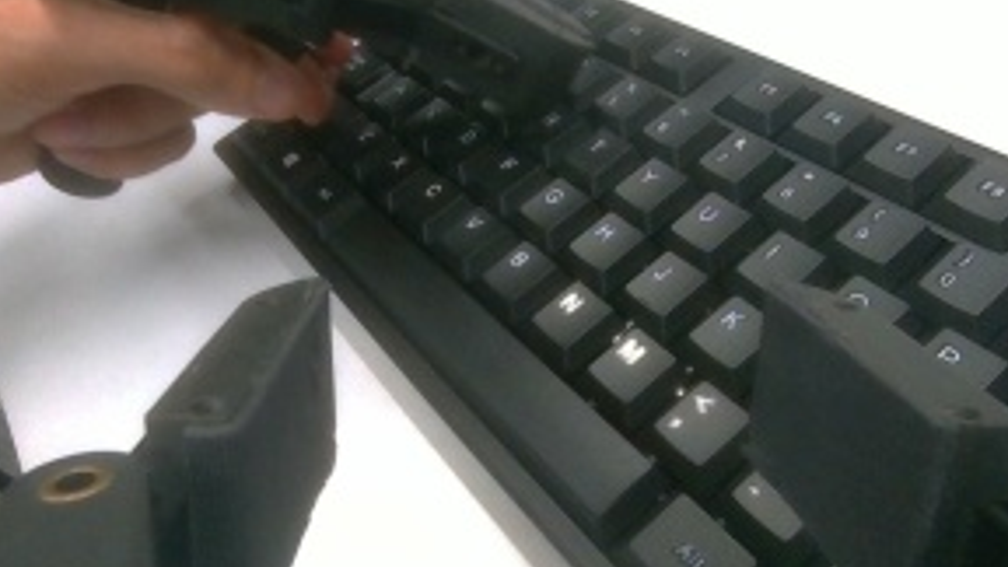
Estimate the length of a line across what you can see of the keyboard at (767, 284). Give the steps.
Real size ≈ 12.5 cm
Edges: (517, 499), (945, 133)
Size in the image = √((945 - 517)² + (499 - 133)²) = 563 px
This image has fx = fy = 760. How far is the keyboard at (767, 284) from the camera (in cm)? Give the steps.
Depth = focal length · real size / size in the image = 760 · 12.5 / 563 = 16.9 cm
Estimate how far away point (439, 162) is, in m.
0.22
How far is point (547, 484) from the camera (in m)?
0.15
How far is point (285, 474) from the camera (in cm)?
7.8
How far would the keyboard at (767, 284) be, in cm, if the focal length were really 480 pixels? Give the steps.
Depth = focal length · real size / size in the image = 480 · 12.5 / 563 = 10.7 cm
